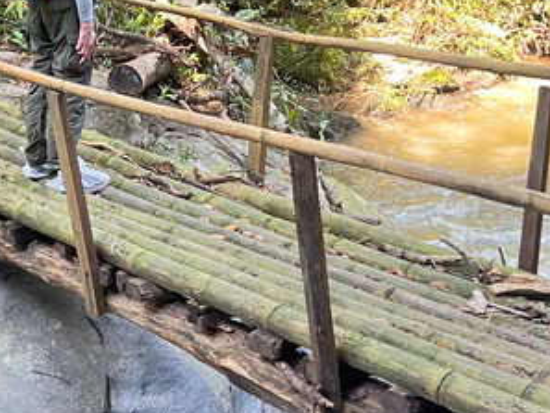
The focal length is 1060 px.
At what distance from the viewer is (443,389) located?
343 centimetres

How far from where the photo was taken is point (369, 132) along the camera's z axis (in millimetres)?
10737

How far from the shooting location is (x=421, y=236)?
26.3 feet

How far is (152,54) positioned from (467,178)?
17.1 ft

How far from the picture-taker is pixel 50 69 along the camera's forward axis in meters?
5.15

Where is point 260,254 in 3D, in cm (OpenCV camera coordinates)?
(-7, 22, 478)

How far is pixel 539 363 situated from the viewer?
12.1ft

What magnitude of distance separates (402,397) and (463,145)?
23.3ft

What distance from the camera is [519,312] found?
4363 millimetres

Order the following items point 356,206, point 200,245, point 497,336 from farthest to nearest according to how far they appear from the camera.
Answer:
point 356,206
point 200,245
point 497,336

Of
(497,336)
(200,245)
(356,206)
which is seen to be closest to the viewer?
(497,336)

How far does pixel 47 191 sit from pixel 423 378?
8.34 ft

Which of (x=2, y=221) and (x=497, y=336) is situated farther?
(x=2, y=221)

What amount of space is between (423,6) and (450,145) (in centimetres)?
264

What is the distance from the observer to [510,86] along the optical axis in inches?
496

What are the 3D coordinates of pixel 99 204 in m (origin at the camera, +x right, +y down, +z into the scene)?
(-0.88, -0.01, 5.30)

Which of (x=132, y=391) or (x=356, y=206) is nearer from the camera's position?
(x=132, y=391)

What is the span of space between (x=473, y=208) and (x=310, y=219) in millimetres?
5662

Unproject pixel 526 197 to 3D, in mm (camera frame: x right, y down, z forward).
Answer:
(700, -25, 2933)

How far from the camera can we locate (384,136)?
10719 millimetres

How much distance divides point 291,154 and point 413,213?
5355mm

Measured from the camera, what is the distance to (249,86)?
29.0 ft
